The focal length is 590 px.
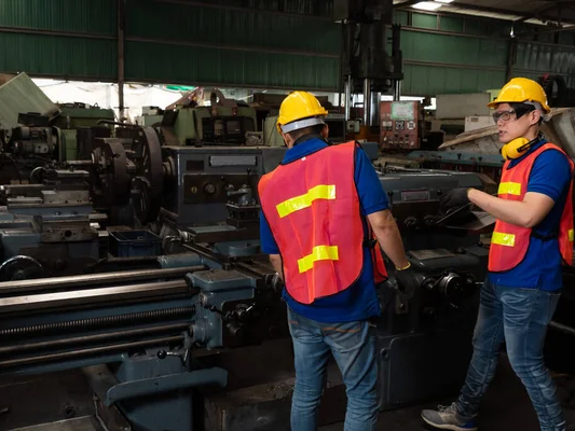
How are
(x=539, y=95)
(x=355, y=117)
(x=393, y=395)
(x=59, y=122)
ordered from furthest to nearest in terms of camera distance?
(x=355, y=117) > (x=59, y=122) > (x=393, y=395) > (x=539, y=95)

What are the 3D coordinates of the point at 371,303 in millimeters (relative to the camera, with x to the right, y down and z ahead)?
(191, 199, 1343)

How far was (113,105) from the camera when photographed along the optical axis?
26.2 ft

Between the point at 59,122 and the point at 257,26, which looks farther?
the point at 257,26

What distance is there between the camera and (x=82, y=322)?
5.05ft

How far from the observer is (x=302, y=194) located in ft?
4.35

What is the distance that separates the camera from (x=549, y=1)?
30.5ft

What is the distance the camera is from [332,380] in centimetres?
198

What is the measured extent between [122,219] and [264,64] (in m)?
5.65

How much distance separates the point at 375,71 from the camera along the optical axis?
629cm

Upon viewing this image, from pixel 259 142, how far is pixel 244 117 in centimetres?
83

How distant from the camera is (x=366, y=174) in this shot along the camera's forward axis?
4.25 ft

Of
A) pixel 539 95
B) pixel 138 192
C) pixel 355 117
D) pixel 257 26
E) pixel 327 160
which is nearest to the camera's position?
pixel 327 160

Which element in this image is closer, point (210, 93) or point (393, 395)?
point (393, 395)

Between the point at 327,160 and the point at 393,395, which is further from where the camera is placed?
the point at 393,395

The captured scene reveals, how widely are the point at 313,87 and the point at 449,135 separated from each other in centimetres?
273

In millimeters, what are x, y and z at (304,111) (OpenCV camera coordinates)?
(40, -240, 1363)

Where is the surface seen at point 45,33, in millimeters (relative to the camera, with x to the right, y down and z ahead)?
(-2961, -2227, 7192)

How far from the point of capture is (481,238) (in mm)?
2890

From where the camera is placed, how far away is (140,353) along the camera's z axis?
1645 mm

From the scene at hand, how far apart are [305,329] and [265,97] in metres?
5.82

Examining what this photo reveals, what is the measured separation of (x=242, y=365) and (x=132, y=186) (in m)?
1.10

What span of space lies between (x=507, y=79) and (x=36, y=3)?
776cm
